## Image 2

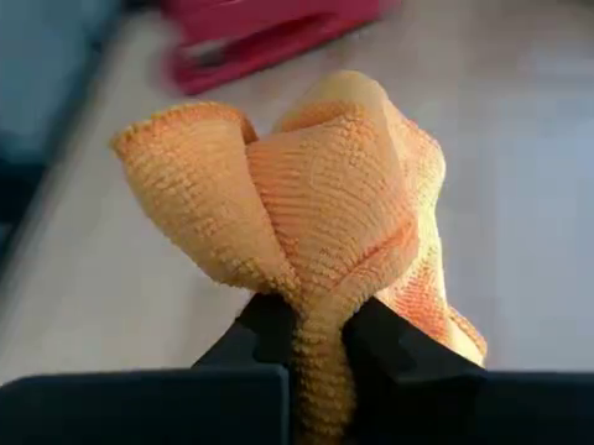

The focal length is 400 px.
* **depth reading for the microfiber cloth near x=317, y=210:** 8.4 centimetres
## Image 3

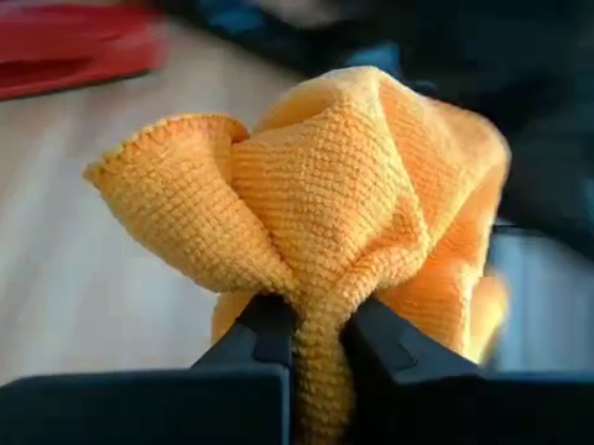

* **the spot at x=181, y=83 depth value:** 37.3 centimetres
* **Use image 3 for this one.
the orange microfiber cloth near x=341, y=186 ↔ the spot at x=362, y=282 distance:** 2.1 centimetres
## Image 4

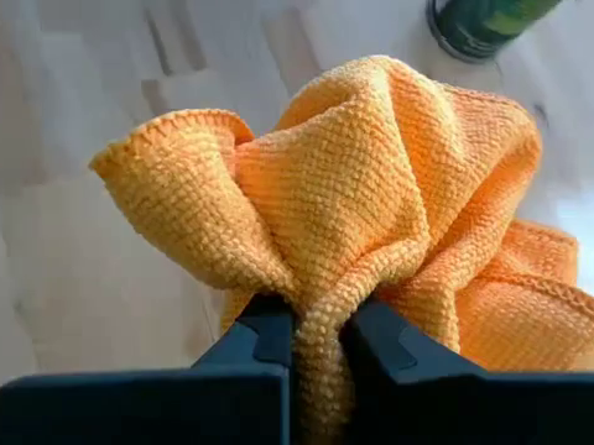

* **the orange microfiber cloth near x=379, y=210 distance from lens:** 8.4 centimetres
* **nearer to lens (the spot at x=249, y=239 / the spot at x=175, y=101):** The spot at x=249, y=239
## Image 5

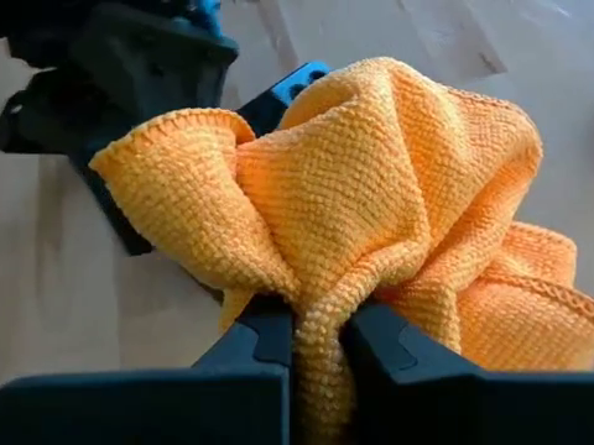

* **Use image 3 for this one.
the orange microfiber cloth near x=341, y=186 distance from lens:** 8.5 centimetres
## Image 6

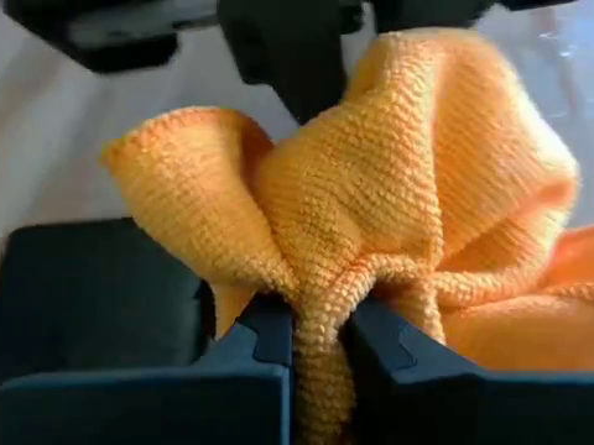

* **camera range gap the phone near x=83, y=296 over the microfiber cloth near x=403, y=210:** 4.2 centimetres
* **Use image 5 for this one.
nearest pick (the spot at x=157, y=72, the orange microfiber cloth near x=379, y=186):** The orange microfiber cloth near x=379, y=186
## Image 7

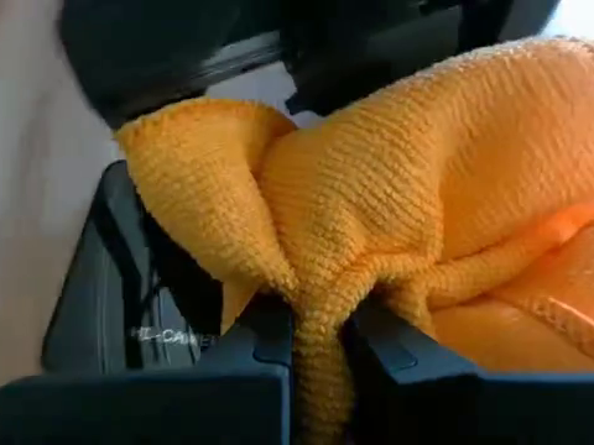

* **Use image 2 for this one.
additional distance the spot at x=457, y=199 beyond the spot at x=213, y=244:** 19.4 centimetres
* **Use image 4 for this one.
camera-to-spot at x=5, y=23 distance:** 22.7 centimetres
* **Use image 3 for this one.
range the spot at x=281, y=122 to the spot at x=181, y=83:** 31.0 centimetres
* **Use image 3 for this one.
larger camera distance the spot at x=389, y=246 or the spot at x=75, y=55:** The spot at x=75, y=55
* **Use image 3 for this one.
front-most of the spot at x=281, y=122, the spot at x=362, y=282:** The spot at x=362, y=282
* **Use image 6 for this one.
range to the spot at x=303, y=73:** 10.8 centimetres
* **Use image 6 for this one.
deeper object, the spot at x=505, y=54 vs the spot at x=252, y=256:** The spot at x=505, y=54
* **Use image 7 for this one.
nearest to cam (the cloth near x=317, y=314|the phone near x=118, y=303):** The cloth
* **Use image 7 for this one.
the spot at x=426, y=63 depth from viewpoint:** 10.7 centimetres
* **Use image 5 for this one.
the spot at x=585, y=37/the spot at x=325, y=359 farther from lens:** The spot at x=585, y=37
